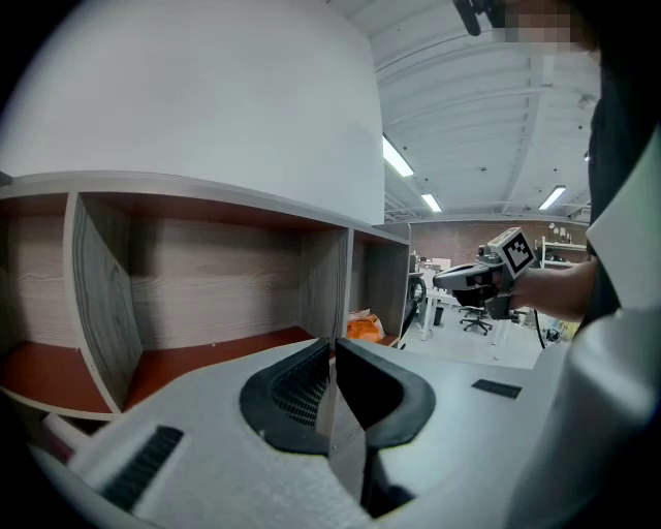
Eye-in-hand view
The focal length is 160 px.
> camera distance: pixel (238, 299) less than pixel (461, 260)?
Yes
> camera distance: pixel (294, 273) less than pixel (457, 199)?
Yes
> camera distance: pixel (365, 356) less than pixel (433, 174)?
Yes
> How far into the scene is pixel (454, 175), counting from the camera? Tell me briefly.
Somewhere near 234 cm.
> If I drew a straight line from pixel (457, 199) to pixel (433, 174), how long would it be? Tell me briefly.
roughly 154 cm
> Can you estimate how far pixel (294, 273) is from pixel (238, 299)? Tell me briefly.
Roughly 12 cm.
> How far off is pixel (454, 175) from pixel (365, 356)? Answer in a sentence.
It's about 376 cm.
